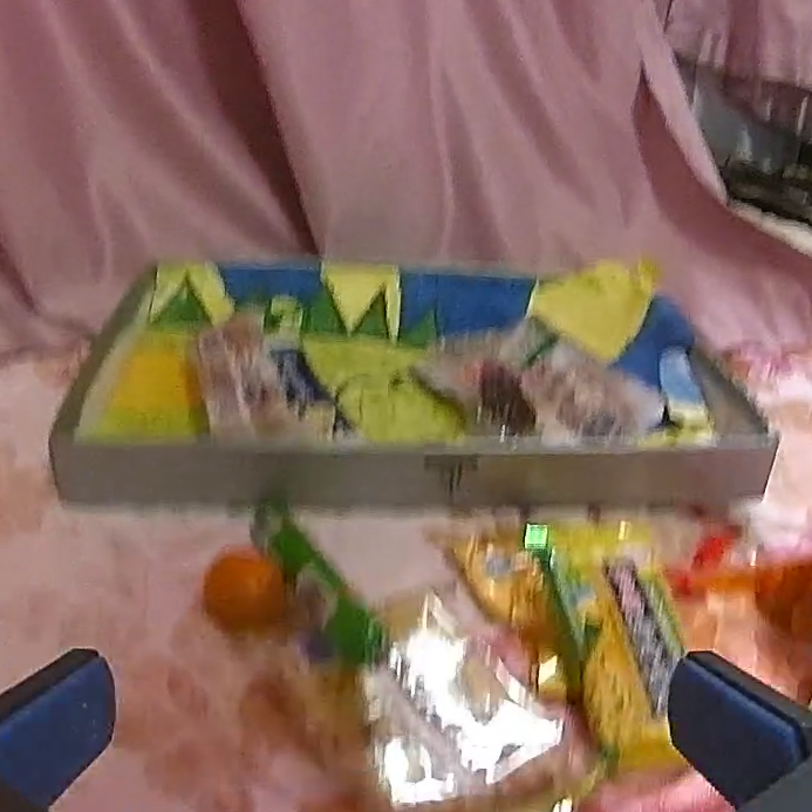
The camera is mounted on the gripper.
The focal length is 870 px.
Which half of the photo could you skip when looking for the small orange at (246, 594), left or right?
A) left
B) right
B
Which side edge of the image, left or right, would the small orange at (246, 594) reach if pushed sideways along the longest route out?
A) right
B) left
A
